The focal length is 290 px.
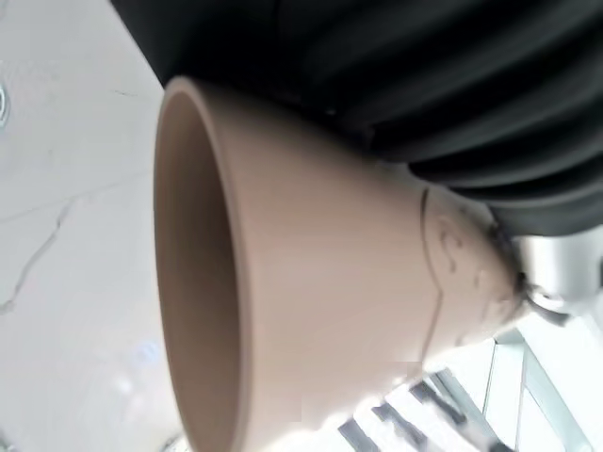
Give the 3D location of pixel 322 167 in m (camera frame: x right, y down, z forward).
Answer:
(0.003, -0.017, 0.067)

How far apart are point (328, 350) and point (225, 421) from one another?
0.054 m

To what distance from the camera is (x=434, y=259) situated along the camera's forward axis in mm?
83

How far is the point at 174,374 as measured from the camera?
4.38 inches

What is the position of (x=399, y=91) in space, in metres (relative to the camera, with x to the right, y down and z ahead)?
(0.019, -0.031, 0.060)

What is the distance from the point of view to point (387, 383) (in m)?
0.081

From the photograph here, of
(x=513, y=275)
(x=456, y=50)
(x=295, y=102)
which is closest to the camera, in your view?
(x=456, y=50)

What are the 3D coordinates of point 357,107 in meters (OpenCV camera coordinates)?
(0.011, -0.031, 0.067)

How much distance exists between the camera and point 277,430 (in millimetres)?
63

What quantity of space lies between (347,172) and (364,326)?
0.037m

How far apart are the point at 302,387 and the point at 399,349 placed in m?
0.030

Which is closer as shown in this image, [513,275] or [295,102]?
[295,102]

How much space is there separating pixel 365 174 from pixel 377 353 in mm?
45

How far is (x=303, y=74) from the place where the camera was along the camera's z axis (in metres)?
0.067

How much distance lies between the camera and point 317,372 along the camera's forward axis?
0.064 m

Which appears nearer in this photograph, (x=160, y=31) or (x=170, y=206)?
(x=160, y=31)

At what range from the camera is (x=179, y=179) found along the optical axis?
0.336 ft

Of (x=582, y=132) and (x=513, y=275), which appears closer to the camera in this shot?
(x=582, y=132)

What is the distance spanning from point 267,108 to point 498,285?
0.093m

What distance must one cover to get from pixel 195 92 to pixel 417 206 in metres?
0.061

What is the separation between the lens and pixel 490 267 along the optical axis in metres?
0.098

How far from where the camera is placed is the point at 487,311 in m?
0.099

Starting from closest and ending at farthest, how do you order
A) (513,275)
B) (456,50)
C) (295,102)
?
1. (456,50)
2. (295,102)
3. (513,275)
